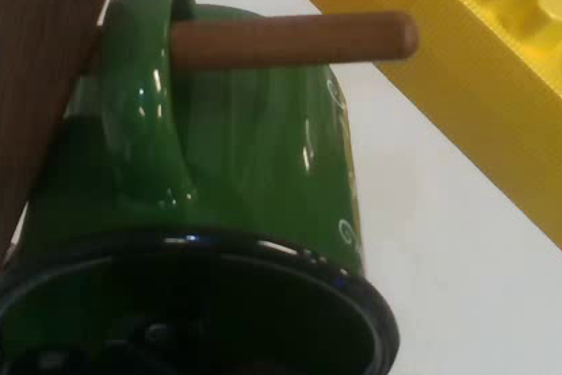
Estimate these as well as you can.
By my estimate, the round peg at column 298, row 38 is 145 mm from the camera.
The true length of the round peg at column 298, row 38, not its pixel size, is 44 mm.
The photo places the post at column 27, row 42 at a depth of 139 mm.
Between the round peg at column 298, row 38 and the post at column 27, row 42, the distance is 47 mm.
